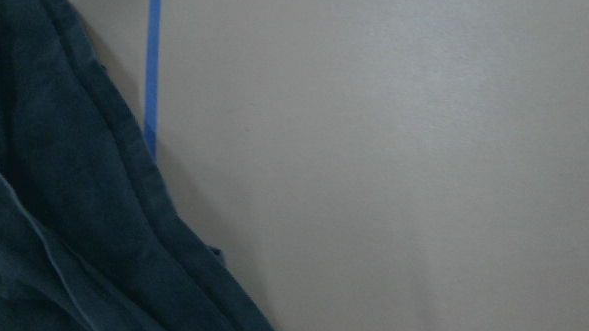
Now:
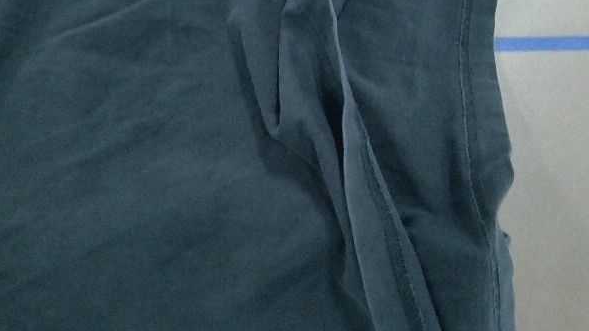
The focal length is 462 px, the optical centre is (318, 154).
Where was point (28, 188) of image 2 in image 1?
out of view
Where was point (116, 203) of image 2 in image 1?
out of view
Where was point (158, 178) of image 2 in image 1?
out of view
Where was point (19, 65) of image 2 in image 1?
out of view
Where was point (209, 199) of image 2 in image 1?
out of view
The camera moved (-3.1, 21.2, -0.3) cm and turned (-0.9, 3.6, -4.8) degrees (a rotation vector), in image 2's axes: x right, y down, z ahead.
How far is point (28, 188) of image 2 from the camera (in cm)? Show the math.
Same point in image 1: out of view, so can't triangulate
Depth: about 24.8 cm
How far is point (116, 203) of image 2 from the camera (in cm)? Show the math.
Same point in image 1: out of view, so can't triangulate
Depth: about 24.2 cm
